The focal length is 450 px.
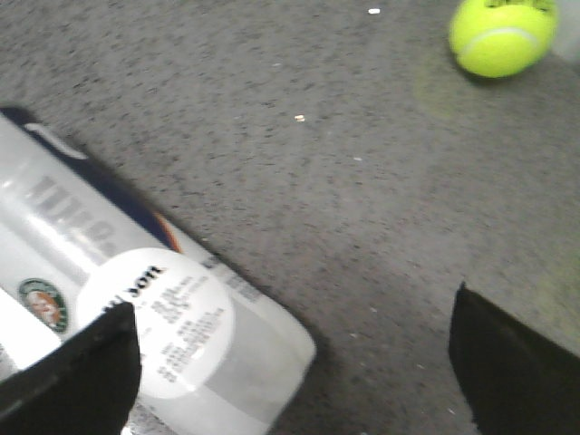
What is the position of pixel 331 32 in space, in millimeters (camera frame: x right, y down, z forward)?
(34, -136, 348)

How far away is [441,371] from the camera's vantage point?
0.903 feet

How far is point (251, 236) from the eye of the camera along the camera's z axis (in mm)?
285

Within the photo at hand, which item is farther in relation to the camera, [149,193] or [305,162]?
[305,162]

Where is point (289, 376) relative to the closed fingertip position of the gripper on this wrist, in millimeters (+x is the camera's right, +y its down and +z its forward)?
(-2, 43, 81)

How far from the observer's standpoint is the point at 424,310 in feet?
0.940

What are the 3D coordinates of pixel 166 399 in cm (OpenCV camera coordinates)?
(-5.2, 8.2, 19.2)

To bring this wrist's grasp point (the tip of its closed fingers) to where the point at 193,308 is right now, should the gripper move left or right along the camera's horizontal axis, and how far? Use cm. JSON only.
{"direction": "left", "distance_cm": 4.4}

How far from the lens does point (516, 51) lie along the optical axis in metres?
0.305

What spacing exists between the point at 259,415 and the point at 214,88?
217 mm

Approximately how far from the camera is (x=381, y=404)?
0.263 metres

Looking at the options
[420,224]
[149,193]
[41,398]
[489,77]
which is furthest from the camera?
[489,77]

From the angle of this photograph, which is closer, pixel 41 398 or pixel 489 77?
pixel 41 398

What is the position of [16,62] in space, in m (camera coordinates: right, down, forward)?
(-0.181, -0.097, 0.301)

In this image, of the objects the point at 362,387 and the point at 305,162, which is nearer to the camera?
the point at 362,387

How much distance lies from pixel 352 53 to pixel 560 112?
0.173m

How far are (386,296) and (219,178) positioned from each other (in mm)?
132

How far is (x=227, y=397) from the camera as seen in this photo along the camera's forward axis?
7.47 inches

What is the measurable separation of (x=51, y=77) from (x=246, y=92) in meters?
0.130

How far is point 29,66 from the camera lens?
301mm

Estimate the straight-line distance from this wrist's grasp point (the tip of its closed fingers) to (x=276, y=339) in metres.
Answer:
0.090

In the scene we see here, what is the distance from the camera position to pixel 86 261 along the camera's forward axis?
0.644 ft

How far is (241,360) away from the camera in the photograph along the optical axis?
192mm

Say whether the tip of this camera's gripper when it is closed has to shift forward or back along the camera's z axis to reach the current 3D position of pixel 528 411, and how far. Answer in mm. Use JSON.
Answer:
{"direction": "back", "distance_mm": 35}

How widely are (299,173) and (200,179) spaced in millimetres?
67

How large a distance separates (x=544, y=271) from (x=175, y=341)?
25.4cm

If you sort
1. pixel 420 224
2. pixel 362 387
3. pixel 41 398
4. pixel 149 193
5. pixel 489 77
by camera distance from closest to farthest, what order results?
1. pixel 41 398
2. pixel 362 387
3. pixel 149 193
4. pixel 420 224
5. pixel 489 77
